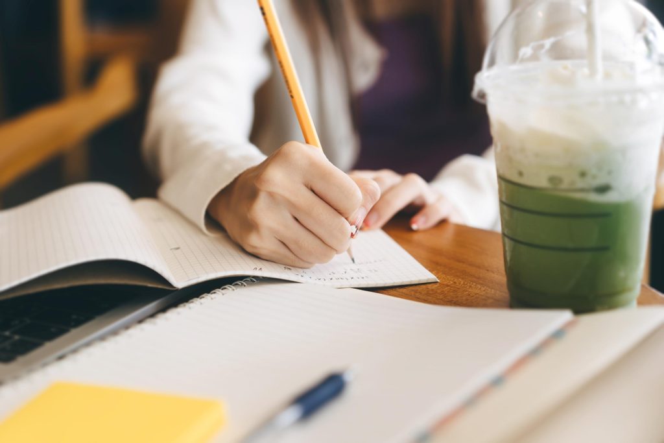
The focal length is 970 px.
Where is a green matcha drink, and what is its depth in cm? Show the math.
Position in the image: (573, 248)
Endpoints: (502, 237), (643, 260)
Size in pixels = √((643 − 502)² + (260 − 237)²) = 143 px
Actual size ≈ 7.8 cm
Distance from the camera = focal length × actual size / size in pixels = 970 × 7.8 / 143 = 52.9 cm
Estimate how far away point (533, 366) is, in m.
0.46
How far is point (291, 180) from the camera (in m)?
0.60
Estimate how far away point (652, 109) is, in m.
0.51
